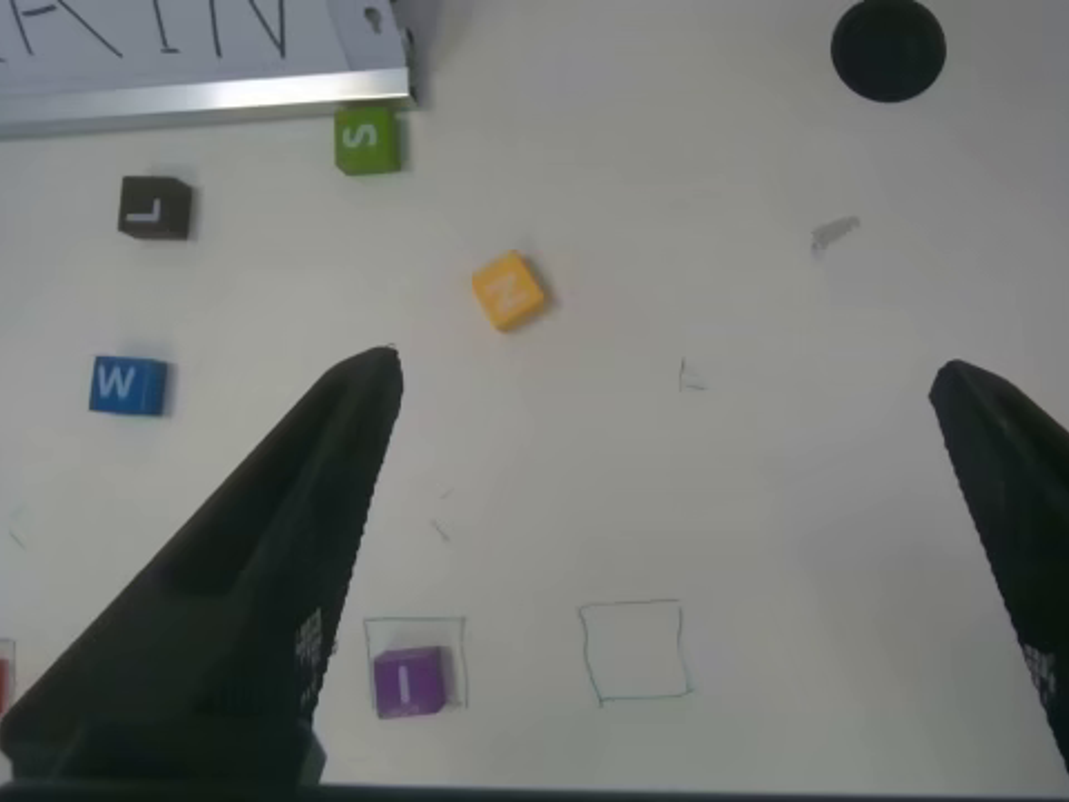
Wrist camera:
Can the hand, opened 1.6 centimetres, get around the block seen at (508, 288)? no
